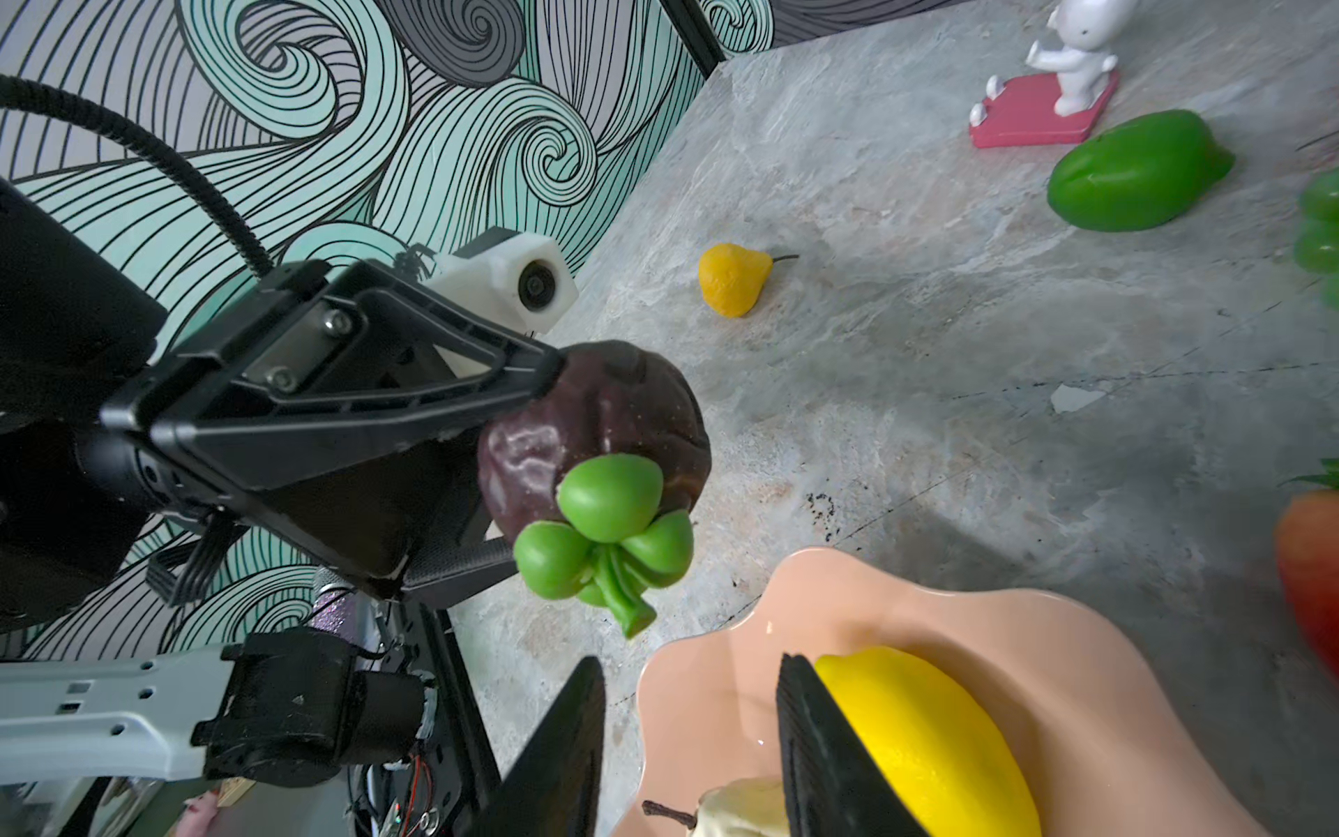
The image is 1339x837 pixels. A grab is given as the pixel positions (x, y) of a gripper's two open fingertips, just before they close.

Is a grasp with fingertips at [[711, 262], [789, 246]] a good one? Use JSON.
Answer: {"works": false, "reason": "slips"}

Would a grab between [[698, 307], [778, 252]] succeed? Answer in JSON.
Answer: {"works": true}

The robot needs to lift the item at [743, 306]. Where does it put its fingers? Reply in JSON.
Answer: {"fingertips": [[725, 326], [751, 246]]}

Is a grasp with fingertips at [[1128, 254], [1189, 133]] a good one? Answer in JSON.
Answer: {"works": true}

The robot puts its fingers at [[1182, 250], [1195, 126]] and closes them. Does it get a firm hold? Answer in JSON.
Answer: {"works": true}

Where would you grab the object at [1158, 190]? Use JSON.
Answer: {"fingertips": [[1034, 215], [1253, 169]]}

